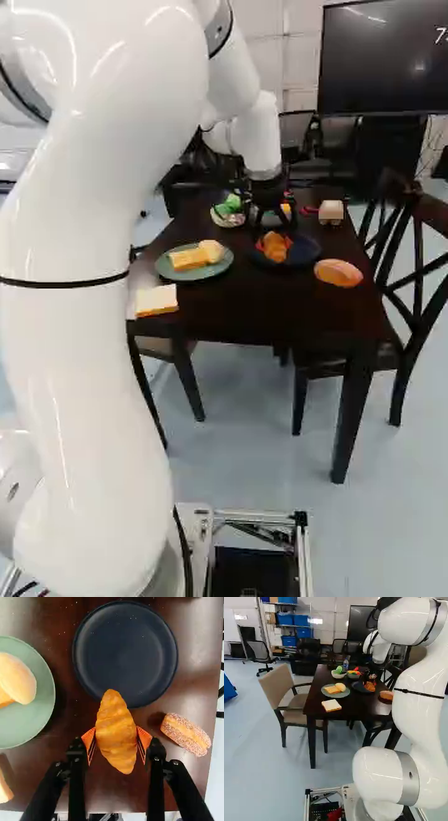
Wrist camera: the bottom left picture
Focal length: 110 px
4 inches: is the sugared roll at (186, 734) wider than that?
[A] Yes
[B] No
[B]
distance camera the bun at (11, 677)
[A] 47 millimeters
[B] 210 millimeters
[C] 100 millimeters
[B]
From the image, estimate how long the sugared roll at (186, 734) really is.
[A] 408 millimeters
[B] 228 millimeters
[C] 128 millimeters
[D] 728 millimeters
[C]
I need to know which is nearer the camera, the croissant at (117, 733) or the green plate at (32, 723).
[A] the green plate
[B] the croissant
[B]
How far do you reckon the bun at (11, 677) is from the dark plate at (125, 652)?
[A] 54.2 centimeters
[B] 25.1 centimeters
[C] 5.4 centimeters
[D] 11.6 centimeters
[B]
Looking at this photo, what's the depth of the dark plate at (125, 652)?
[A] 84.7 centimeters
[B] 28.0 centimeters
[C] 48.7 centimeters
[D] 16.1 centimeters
[B]
